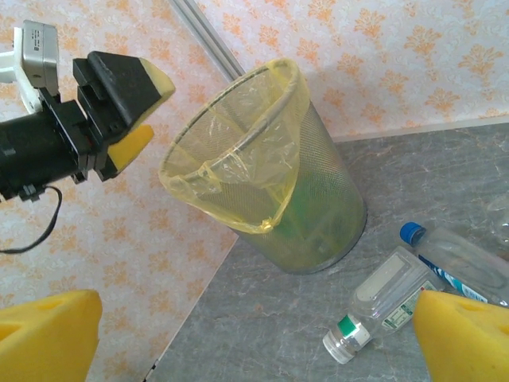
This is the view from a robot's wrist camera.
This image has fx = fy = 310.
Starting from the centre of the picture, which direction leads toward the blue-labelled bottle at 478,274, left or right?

right

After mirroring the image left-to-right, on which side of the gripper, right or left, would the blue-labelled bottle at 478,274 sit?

left

